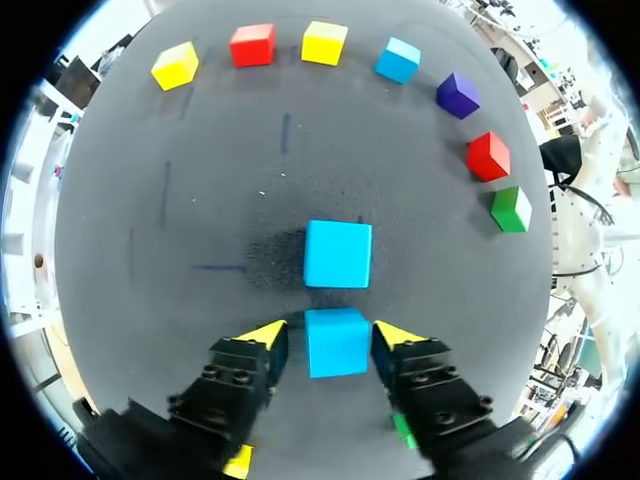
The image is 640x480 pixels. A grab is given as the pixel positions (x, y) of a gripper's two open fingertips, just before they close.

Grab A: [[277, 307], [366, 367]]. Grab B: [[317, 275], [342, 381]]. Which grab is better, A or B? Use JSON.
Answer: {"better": "A", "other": "blocked"}

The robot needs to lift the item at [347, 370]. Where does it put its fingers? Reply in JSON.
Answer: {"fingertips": [[285, 335], [372, 331]]}

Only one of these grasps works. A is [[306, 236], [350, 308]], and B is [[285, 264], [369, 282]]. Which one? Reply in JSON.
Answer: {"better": "B", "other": "finger_hits_object"}

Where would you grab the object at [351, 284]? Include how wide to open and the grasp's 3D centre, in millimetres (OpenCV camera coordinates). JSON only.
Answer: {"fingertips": [[283, 251], [374, 254]], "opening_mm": 52, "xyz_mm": [1, 5, 117]}

